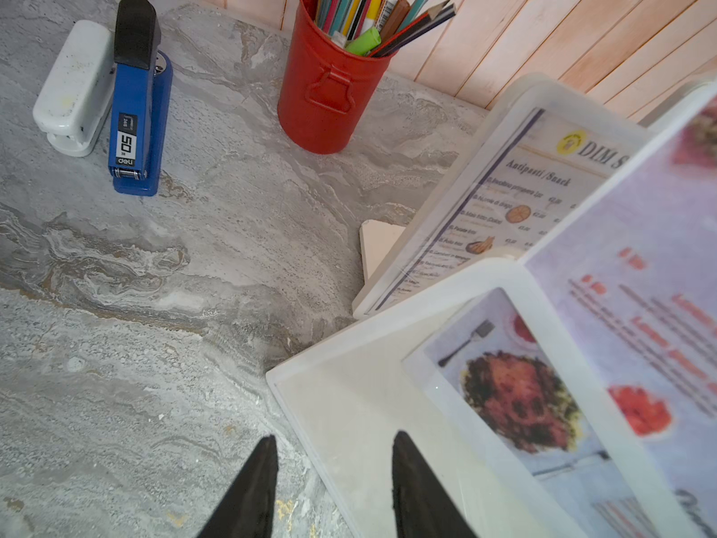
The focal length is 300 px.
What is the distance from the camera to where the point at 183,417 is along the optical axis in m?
0.22

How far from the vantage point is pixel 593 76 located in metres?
0.50

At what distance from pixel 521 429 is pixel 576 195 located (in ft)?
0.48

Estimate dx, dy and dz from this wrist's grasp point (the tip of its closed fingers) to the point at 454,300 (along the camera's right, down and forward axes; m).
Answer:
(0.043, -0.041, 0.022)

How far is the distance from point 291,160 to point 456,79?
0.32 metres

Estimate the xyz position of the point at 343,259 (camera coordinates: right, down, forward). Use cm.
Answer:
(-1.7, -0.9, 31.6)

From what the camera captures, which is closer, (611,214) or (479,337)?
(611,214)

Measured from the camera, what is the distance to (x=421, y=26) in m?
0.23

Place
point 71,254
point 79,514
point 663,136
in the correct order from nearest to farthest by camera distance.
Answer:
1. point 663,136
2. point 79,514
3. point 71,254

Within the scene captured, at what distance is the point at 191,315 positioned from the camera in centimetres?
24.1

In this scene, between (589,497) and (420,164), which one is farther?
(420,164)

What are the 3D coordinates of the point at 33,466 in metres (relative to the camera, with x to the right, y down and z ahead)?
(-0.213, 0.121, 0.178)

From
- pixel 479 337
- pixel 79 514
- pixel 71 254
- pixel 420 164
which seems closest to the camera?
pixel 479 337

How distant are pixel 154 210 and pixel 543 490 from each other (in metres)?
0.31

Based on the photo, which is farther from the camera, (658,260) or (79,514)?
(79,514)

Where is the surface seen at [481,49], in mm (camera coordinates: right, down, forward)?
(172, -289, 447)

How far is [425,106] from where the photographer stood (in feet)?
1.45

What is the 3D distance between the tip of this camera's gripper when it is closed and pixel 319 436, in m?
0.15

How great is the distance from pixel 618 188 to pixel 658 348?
0.140 ft

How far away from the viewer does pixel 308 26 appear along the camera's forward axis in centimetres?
23.5

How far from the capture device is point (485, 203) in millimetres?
197

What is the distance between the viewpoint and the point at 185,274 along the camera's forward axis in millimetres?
249

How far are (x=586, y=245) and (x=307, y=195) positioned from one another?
0.27 metres

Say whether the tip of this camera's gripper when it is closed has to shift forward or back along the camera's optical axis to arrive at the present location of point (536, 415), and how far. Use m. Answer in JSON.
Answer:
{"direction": "forward", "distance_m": 0.021}

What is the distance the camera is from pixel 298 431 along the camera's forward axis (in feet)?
0.79

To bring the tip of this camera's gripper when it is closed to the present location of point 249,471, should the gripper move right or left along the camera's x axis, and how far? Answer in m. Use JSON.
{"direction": "left", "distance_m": 0.020}

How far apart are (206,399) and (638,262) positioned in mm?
261
